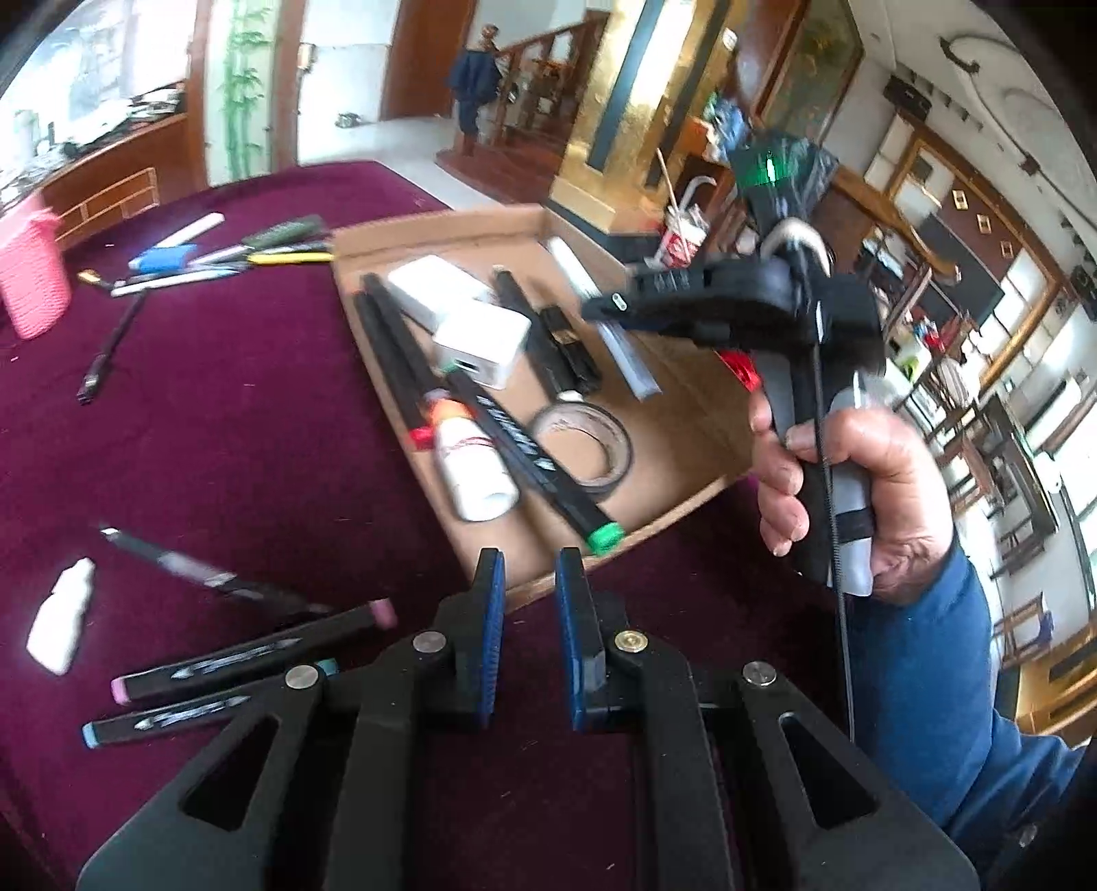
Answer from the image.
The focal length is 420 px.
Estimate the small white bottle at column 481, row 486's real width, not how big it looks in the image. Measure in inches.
About 1.1 in
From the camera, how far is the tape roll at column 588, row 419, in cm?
About 23.8 cm
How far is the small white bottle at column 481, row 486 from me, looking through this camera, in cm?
About 18.8 cm
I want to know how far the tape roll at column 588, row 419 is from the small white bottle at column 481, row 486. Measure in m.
About 0.082 m
